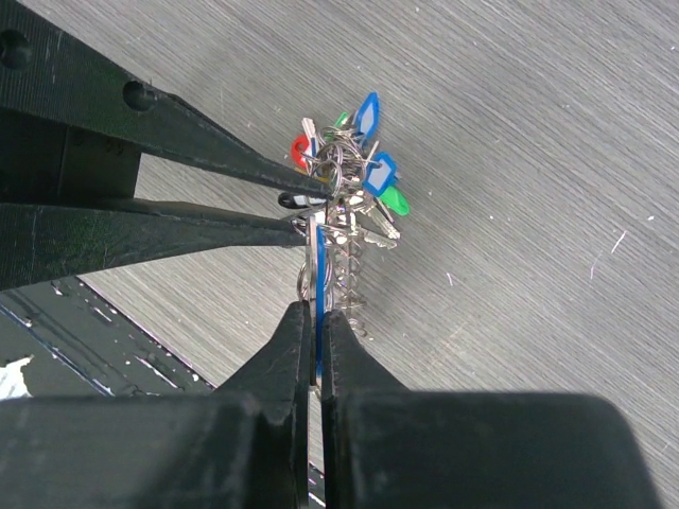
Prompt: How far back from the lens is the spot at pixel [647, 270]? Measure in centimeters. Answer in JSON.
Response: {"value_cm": 31.3}

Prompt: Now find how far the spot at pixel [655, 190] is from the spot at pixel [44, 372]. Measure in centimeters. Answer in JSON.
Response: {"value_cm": 47.0}

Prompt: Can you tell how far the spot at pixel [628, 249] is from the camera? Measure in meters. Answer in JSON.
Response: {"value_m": 0.313}

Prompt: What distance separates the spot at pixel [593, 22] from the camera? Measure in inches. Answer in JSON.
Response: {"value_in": 11.8}

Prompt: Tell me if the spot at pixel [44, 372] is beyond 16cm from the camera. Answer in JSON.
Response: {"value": true}

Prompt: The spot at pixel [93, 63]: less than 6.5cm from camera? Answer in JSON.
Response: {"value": false}

